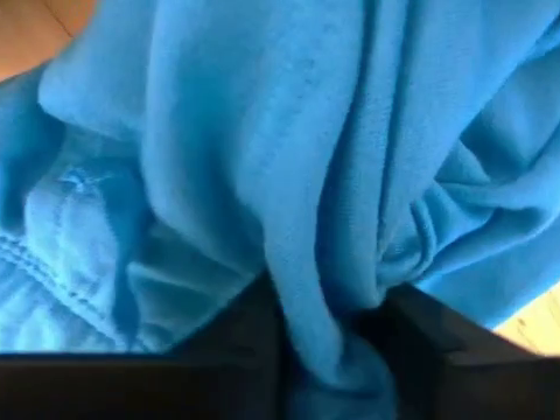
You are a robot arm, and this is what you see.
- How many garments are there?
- There is one garment.
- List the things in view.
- A blue garment, dark gripper parts and a light brown surface.
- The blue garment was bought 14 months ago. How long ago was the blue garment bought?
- 14 months ago.
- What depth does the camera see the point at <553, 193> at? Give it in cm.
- 9.2 cm
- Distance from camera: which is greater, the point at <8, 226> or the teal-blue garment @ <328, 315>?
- The point at <8, 226>
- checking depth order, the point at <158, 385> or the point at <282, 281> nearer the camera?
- The point at <158, 385>
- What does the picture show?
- A close-up of crumpled blue fabric bunched up at a dark gripper, over a wood-coloured surface.
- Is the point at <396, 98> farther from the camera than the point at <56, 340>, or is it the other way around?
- The point at <56, 340>
